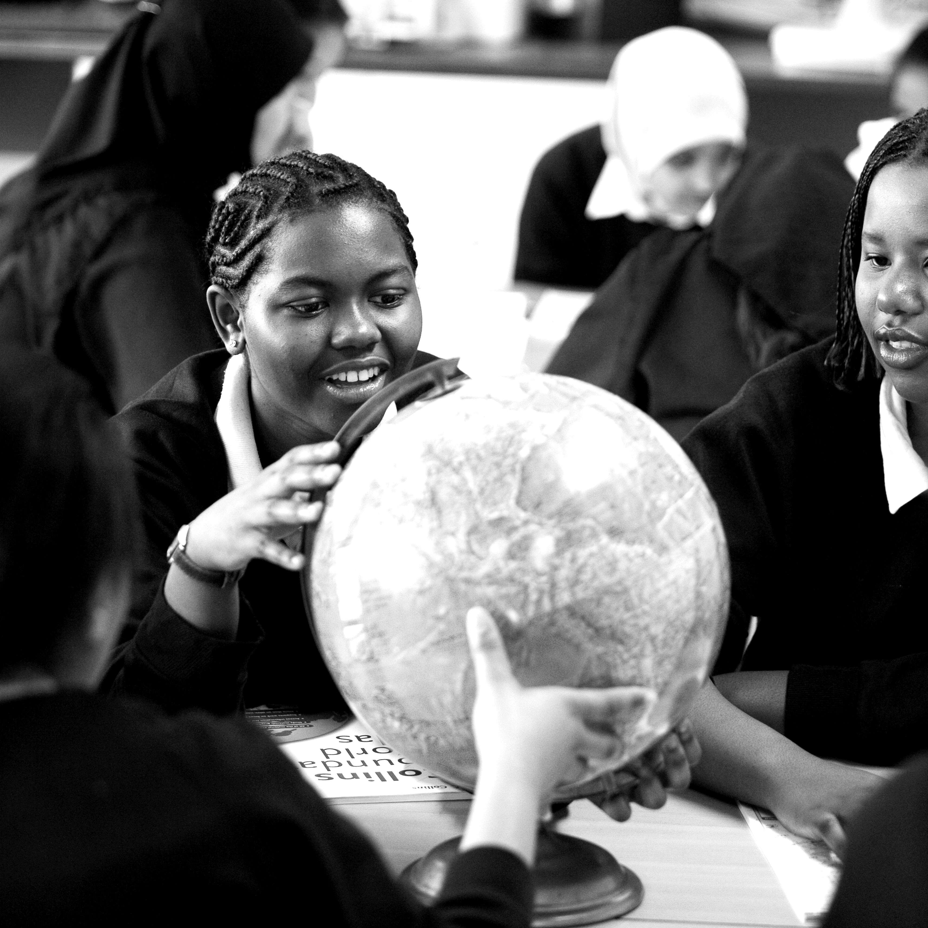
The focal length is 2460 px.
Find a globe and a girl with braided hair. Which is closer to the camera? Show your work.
Globe: at (519, 557), depth ≈ 171.0 cm
Girl with braided hair: at (875, 454), depth ≈ 220.8 cm
Compare the depths: 171.0 < 220.8
Closer to the camera: globe
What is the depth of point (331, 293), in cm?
214.9
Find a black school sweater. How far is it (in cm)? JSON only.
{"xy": [838, 571], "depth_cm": 220.2}
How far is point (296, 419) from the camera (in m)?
2.190
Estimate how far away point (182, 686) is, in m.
1.971
